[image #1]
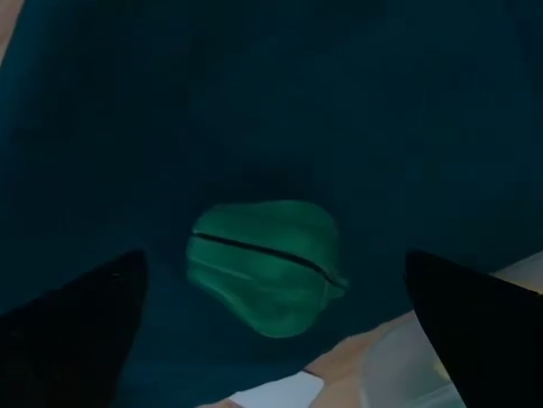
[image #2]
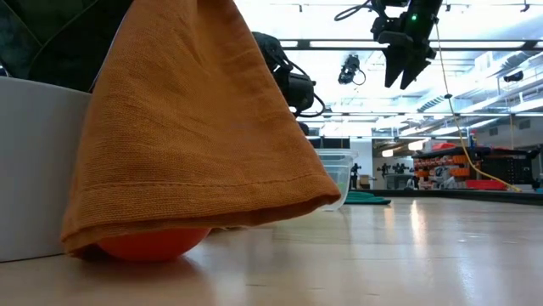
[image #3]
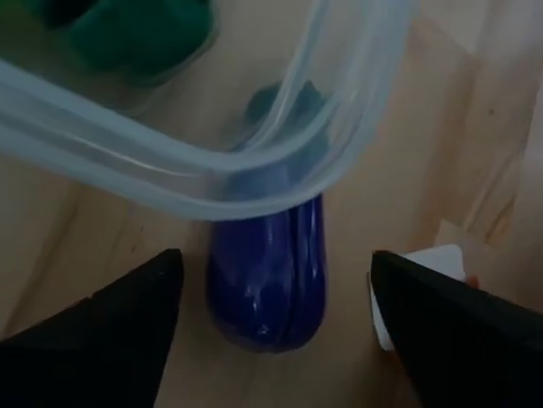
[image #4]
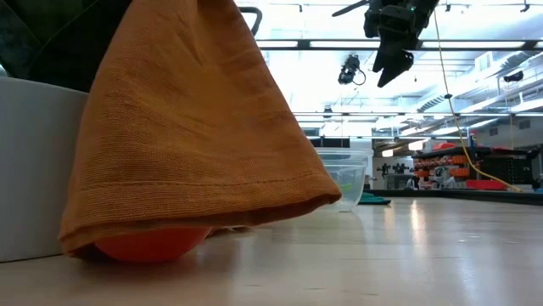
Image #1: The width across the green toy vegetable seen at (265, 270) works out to fifty-three millimetres.
